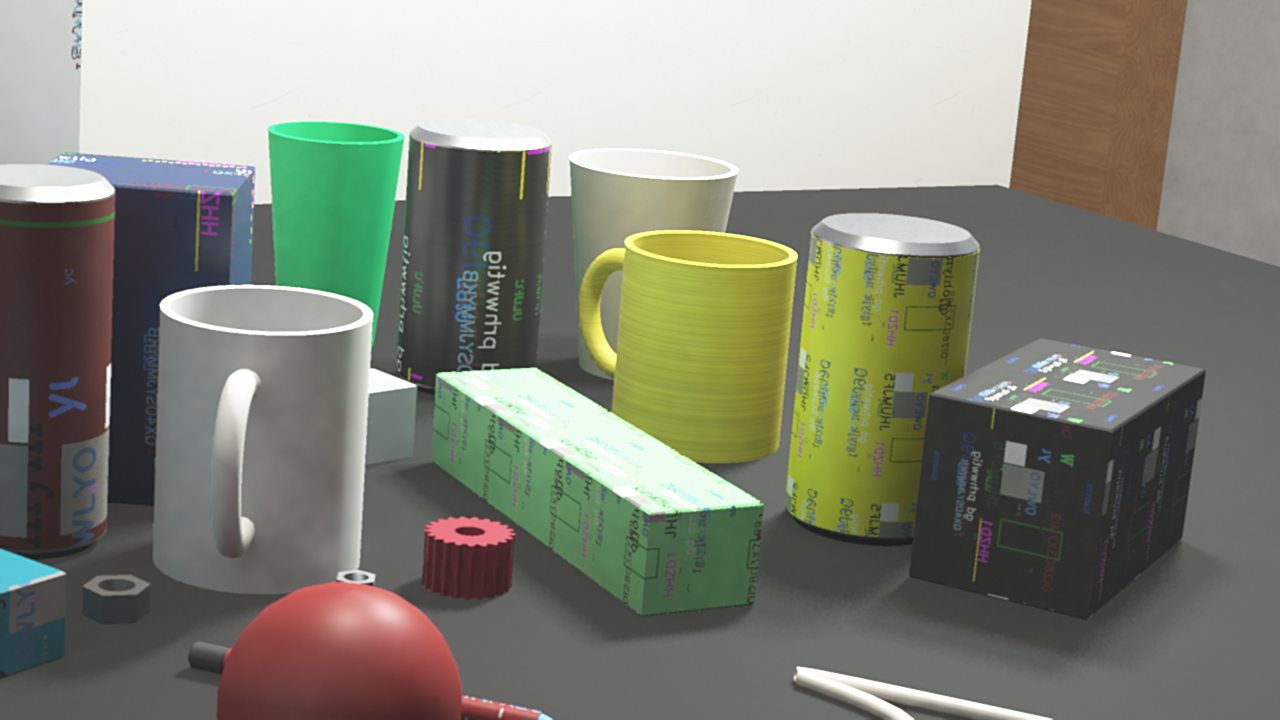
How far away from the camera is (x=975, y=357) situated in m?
1.253

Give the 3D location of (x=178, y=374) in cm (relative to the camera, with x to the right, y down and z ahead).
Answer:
(-15.9, 0.5, 81.0)

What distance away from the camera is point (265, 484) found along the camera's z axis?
809 millimetres

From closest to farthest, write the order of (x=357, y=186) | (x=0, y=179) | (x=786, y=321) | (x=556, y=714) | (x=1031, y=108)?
(x=556, y=714) → (x=0, y=179) → (x=786, y=321) → (x=357, y=186) → (x=1031, y=108)

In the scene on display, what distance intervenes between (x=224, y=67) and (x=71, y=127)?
546mm

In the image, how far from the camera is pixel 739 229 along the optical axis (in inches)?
61.34

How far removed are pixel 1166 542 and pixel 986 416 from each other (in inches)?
4.94

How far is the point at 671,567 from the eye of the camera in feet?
2.712

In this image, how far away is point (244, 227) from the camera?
91.3 cm

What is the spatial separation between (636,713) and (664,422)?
0.289 metres

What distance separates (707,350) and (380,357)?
21.3 centimetres

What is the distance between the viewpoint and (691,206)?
3.664 feet

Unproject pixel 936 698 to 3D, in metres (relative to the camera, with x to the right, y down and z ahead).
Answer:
(0.096, 0.110, 0.761)

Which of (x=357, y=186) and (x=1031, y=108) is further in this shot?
(x=1031, y=108)

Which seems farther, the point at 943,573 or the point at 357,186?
the point at 357,186

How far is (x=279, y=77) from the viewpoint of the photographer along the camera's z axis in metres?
1.498

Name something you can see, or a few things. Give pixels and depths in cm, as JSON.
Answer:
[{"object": "box", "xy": [599, 491], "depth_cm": 85.0}]

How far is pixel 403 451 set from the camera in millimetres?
989
